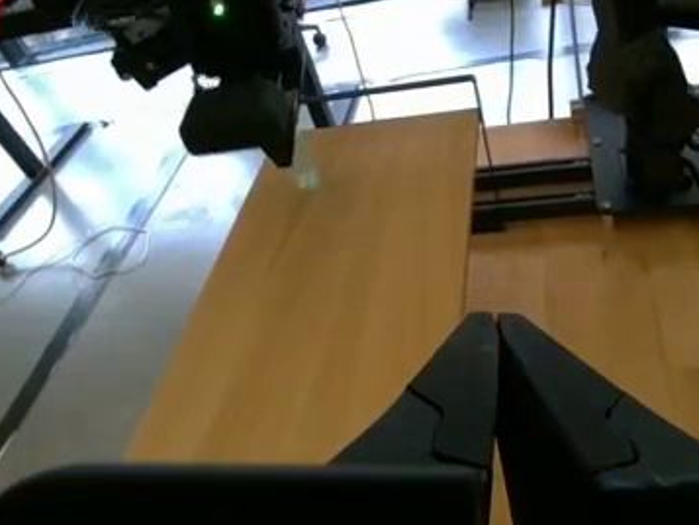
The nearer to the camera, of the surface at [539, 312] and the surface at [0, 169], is the surface at [539, 312].
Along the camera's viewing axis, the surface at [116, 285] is 236.9 cm out.
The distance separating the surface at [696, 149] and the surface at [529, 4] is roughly 286.3 cm.
